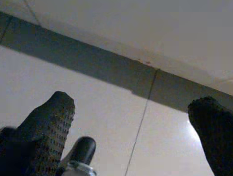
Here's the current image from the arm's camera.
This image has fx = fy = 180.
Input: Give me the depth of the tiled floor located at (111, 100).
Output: 654 millimeters
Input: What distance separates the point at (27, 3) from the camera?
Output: 468 millimeters
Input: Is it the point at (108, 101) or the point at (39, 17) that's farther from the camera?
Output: the point at (108, 101)
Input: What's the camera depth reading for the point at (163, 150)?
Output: 646 millimeters
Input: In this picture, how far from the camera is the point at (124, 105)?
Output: 656 millimeters
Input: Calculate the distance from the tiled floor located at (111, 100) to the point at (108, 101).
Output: 12 millimeters
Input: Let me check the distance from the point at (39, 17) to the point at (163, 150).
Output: 597 millimeters
